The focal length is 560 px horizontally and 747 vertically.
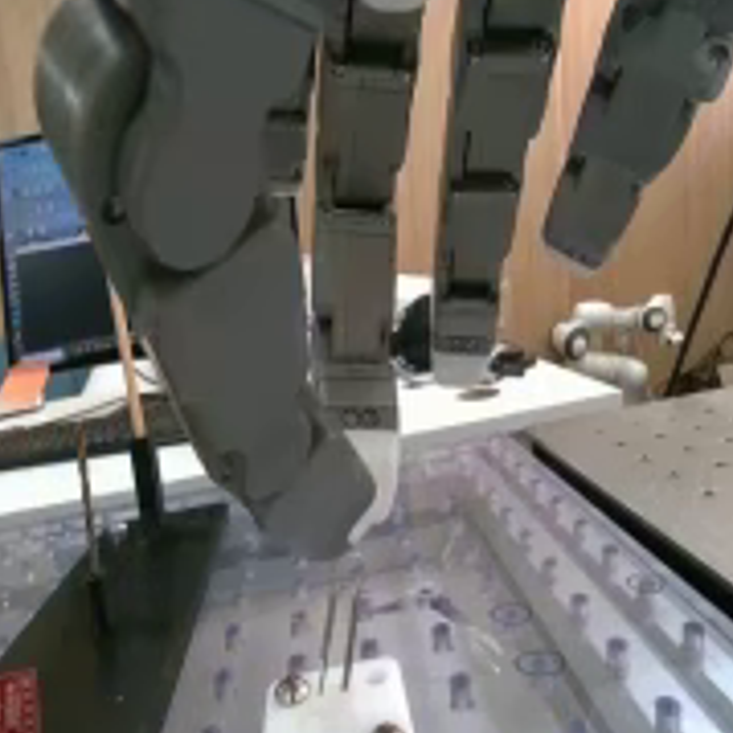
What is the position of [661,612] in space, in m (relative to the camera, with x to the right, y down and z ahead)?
(0.097, 0.061, 0.182)

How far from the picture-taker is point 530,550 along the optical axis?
23.0 centimetres

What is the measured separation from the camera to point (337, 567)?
0.24 meters

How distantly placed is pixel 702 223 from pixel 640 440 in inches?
118.51

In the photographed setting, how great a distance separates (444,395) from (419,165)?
1802mm

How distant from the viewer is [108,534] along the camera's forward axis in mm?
292

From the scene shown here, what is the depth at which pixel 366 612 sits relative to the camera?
0.21 meters

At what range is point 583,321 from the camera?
96.83 inches

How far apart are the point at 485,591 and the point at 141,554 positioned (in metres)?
0.16

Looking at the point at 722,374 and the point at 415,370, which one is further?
the point at 722,374

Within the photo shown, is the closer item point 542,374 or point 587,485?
point 587,485

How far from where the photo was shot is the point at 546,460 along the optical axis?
34.7cm

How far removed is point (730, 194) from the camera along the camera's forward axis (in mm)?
2857

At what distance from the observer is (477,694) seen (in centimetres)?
16.0

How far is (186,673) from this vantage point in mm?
188

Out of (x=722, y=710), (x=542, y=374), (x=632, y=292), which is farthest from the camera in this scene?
(x=632, y=292)

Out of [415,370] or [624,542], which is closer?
[624,542]

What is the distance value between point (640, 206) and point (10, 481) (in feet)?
9.38

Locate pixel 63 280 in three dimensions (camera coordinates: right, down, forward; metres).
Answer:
(-0.537, -0.115, 0.988)

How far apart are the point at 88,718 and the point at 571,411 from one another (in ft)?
2.02

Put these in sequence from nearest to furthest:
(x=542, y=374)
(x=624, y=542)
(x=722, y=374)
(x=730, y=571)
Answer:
1. (x=730, y=571)
2. (x=624, y=542)
3. (x=542, y=374)
4. (x=722, y=374)

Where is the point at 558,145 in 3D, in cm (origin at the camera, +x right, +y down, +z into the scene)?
(88.3, -76.5, 260.2)

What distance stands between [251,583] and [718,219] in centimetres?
326.3
